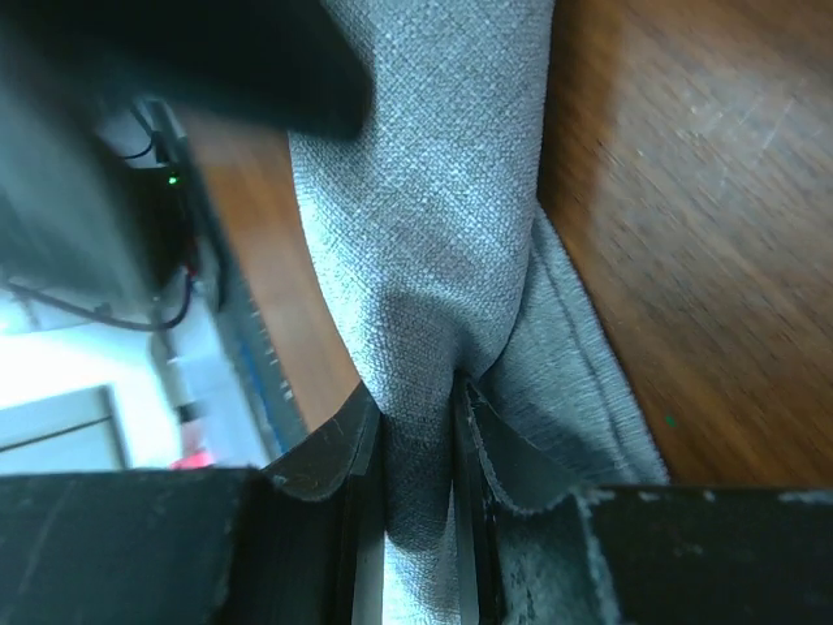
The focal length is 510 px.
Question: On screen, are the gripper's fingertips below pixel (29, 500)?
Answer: No.

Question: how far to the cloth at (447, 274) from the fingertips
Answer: ~4.7 cm.

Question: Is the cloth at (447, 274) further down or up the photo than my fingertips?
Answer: Up.

